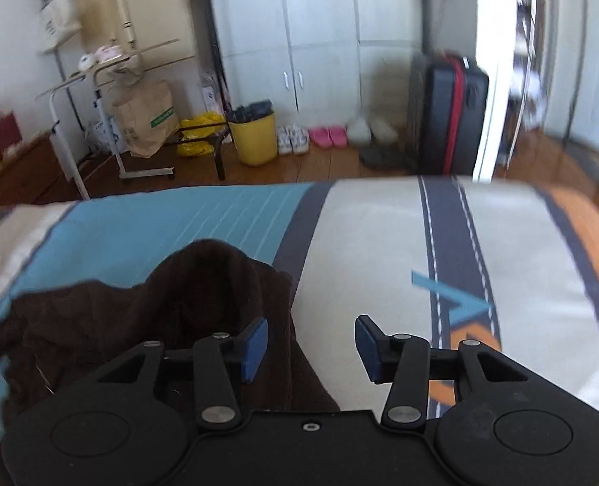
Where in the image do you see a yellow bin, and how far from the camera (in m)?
(256, 137), 1.362 m

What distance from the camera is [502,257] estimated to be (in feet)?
0.895

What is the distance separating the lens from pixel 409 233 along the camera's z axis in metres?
0.319

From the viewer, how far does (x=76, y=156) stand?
153.6 centimetres

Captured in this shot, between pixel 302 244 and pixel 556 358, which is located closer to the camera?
pixel 556 358

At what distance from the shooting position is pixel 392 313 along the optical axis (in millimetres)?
245

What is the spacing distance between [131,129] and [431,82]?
4.226 ft

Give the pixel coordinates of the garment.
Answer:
[188,297]

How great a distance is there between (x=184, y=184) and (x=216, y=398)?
4.961ft

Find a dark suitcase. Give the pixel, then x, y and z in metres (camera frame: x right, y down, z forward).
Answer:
[454, 116], at (0.474, -0.397, 0.835)

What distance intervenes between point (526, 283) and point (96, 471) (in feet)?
1.071

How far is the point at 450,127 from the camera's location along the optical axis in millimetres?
862

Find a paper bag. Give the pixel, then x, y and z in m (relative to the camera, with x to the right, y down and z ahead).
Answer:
[146,116], at (-0.741, -0.614, 1.307)

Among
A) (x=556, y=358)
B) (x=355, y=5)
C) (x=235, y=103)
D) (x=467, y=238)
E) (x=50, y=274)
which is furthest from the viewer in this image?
(x=235, y=103)

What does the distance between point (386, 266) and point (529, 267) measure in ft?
0.504

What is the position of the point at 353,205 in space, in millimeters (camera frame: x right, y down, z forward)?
(64, -46, 372)

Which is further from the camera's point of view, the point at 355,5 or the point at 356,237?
the point at 355,5

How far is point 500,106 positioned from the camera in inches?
35.89

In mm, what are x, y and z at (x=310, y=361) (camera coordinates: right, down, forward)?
(8, 87, 222)

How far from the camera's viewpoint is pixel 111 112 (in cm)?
132.1

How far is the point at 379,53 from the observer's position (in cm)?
140.5
